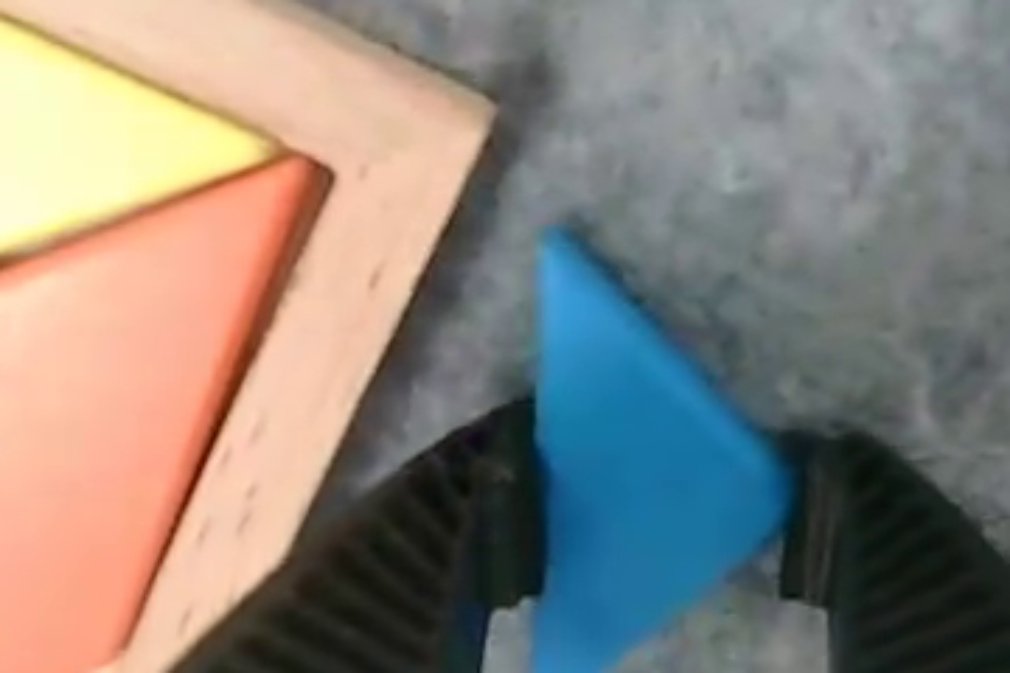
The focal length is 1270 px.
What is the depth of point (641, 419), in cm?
11.4
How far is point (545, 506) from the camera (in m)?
0.116
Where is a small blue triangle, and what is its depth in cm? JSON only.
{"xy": [627, 472], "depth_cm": 11.5}
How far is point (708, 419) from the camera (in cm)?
11.4
